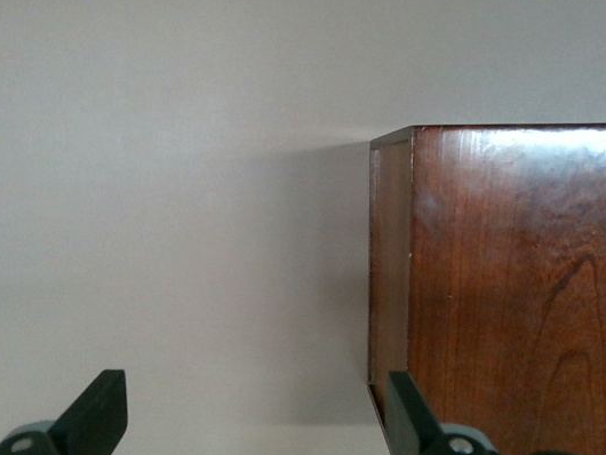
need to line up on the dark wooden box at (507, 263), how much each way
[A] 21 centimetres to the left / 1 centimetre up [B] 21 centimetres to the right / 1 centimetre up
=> [B]
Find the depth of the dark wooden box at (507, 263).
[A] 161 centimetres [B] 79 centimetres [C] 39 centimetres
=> [C]
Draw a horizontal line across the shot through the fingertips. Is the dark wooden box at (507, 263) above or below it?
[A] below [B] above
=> [B]
